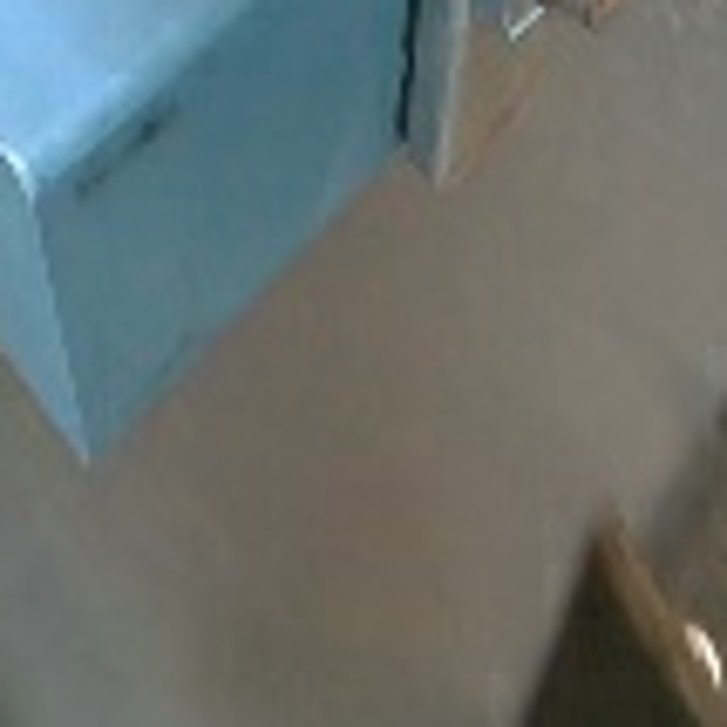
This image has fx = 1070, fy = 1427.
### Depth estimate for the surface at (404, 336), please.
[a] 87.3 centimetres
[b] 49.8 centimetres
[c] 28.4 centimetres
c

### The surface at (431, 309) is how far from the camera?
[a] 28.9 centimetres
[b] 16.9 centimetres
a

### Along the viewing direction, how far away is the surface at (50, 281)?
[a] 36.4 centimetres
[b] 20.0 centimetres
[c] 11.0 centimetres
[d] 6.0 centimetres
c

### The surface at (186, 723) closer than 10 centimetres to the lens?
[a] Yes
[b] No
b

